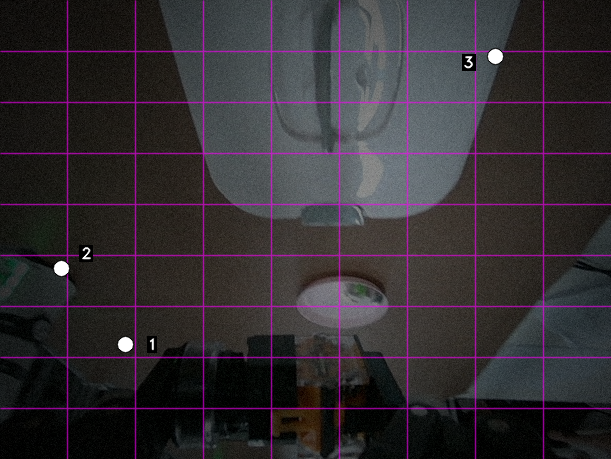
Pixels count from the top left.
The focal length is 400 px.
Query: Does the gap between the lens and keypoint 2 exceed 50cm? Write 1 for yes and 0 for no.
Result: 1
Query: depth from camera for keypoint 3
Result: 28.3cm
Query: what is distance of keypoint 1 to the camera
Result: 104.8cm
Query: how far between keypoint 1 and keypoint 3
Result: 106.5cm
